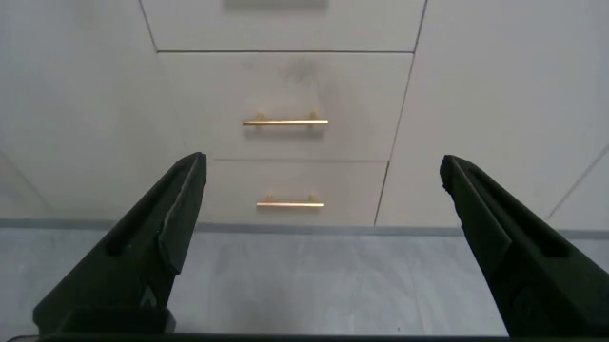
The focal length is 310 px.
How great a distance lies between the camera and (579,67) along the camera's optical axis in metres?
0.494

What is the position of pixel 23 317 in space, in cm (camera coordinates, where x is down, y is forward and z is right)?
(35.0, 72.8, -65.9)

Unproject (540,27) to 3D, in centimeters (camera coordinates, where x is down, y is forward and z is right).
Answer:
(-21.0, 45.0, 34.8)

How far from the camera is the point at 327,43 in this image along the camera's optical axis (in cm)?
47.3

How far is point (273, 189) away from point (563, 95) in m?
0.575

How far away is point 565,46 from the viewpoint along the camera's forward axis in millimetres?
469

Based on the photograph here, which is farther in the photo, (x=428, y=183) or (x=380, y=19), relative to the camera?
(x=428, y=183)

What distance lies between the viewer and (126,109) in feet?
1.841

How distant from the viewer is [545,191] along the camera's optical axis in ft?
2.336

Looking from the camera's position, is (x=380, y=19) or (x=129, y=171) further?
(x=129, y=171)

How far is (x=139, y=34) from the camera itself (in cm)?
46.3

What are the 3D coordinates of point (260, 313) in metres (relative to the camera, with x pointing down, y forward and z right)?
(0.334, 0.721, -0.099)

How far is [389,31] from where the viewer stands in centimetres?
46.0

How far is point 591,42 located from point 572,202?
17.45 inches

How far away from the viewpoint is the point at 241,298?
2.440 feet

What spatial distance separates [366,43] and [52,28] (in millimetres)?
473

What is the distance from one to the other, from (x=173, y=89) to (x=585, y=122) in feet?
2.447

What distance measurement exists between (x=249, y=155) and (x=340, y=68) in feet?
0.835

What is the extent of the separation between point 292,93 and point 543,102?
0.443 meters

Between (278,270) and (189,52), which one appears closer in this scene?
(189,52)

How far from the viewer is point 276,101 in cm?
54.5
